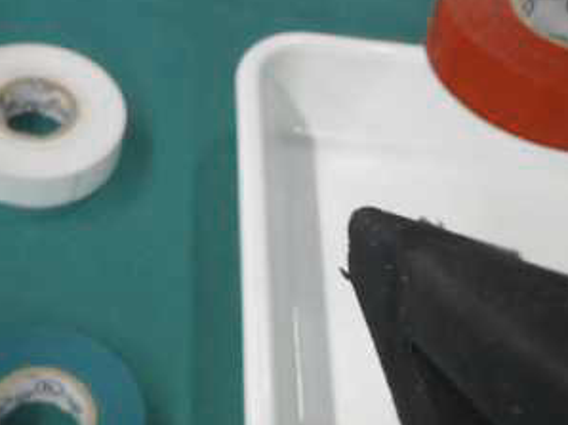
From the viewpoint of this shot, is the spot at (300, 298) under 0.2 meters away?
No.
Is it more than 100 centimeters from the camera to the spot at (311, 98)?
No.
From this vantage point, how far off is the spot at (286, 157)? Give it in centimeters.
52.1 centimeters or so.
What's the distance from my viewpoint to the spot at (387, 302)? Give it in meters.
Close to 0.143 meters.
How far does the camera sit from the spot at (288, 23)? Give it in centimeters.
Around 58.1 centimeters.
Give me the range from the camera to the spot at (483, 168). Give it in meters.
Roughly 0.548 meters.
